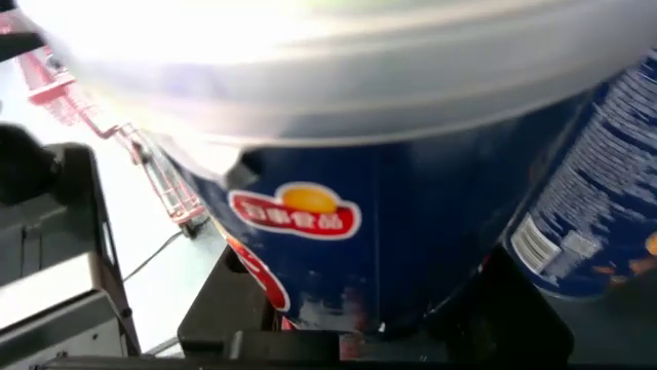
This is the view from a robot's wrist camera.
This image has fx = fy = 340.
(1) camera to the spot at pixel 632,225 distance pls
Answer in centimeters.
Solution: 14.5cm
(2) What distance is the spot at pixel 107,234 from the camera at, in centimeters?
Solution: 43.8cm
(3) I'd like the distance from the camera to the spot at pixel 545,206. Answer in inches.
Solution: 6.9in
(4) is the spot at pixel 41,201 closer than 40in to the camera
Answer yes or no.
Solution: Yes
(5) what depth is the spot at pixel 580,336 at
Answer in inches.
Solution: 7.3in
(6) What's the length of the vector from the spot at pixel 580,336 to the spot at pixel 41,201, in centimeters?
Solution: 57.7cm
